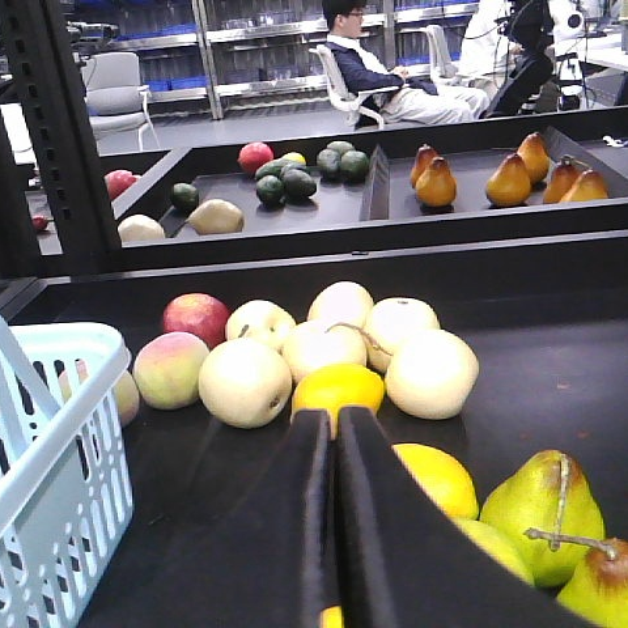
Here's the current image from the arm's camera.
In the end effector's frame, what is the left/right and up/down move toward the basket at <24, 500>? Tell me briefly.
15.1 cm to the left and 14.3 cm down.
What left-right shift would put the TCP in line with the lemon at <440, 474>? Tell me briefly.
Close to 7.8 cm to the right.
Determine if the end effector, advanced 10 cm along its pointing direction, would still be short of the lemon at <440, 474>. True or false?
True.
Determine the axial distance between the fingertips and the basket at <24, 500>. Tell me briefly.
It's 16.9 cm.
